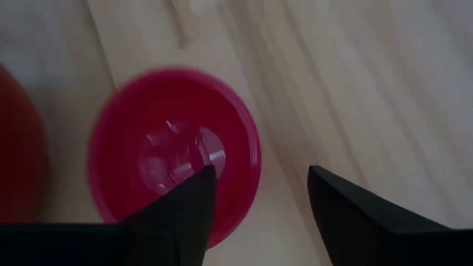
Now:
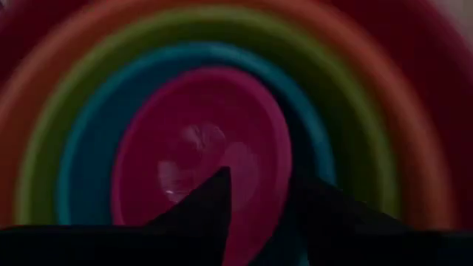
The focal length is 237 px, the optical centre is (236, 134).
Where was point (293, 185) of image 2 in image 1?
on the gripper
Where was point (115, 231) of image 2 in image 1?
on the gripper
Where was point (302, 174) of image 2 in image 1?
on the gripper
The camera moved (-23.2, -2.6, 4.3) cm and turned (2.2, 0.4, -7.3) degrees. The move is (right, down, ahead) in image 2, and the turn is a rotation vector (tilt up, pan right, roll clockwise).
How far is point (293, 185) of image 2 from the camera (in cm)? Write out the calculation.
In image 1: it moves with the camera, so can't triangulate
Depth: about 9.7 cm
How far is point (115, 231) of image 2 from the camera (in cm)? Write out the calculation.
In image 1: it moves with the camera, so can't triangulate
Depth: about 3.3 cm
